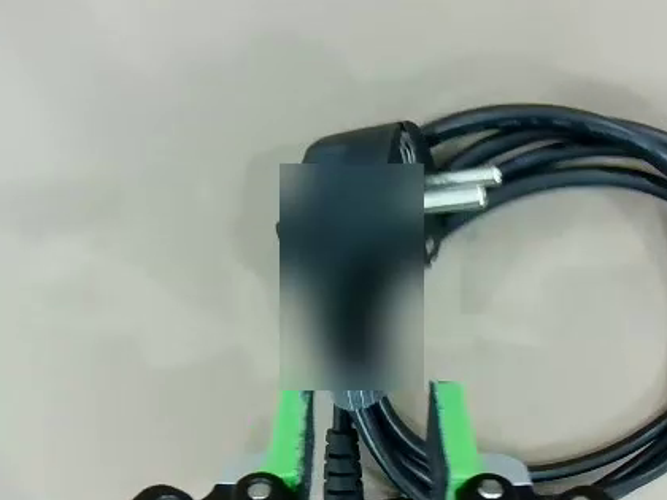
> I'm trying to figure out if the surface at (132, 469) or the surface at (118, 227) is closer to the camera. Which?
surface at (118, 227)
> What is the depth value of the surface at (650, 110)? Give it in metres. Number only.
0.153
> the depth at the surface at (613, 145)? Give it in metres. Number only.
0.146
